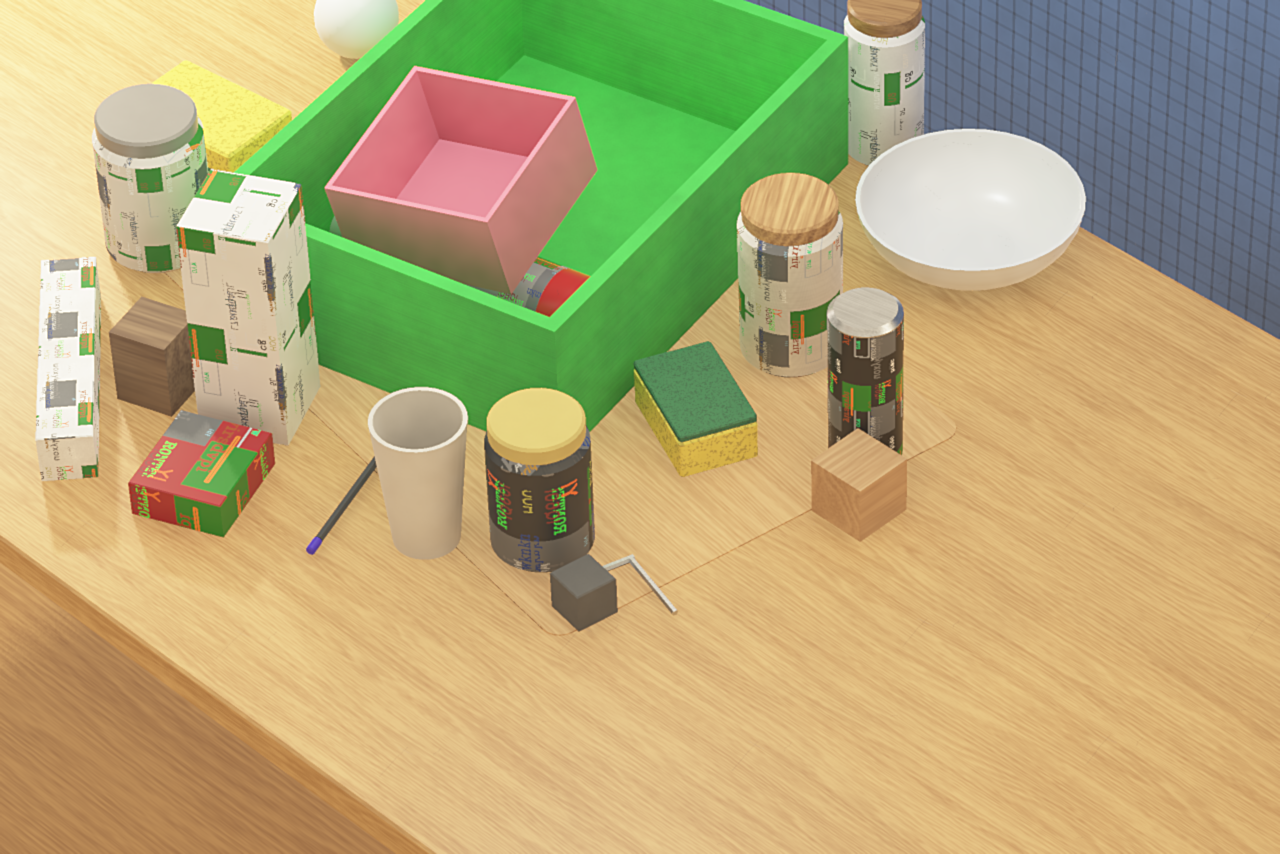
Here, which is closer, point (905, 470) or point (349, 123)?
point (905, 470)

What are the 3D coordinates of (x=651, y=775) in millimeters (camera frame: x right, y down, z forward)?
(8, 230, 3240)

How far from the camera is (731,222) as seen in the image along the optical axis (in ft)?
11.770

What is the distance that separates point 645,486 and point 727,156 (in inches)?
10.27

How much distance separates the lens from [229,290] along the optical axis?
3419 millimetres

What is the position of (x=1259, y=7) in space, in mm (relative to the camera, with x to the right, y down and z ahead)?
(464, -314, 3670)

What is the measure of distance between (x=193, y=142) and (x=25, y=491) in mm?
304

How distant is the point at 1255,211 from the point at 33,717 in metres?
1.158

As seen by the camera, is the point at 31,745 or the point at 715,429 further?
the point at 31,745

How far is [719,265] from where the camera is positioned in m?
3.595

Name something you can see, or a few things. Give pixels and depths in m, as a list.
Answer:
- bowl [970,208]: 3.679 m
- hex key [644,577]: 3.379 m

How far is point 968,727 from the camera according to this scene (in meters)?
3.265

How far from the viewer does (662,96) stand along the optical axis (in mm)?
3784

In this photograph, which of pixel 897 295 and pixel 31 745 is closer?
pixel 897 295

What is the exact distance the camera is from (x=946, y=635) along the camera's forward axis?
333.3cm

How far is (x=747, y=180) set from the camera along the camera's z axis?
11.767ft

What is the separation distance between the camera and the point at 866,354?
11.094 feet

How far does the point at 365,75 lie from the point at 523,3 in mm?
214
